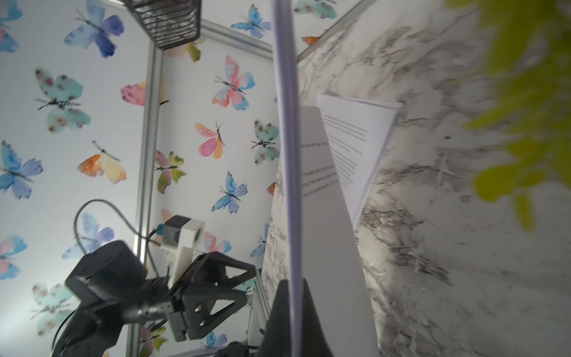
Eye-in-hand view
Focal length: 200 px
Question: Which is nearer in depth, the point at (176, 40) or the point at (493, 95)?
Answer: When the point at (176, 40) and the point at (493, 95) are compared by distance to the camera, the closer is the point at (493, 95).

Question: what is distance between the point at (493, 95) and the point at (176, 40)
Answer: Measured in 3D, the distance from the point at (493, 95) to the point at (176, 40) is 40.7 cm.

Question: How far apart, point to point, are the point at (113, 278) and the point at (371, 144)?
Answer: A straight line from the point at (113, 278) to the point at (371, 144) would be 38.6 cm long.

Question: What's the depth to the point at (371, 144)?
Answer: In camera coordinates, the point at (371, 144) has a depth of 29.5 cm.

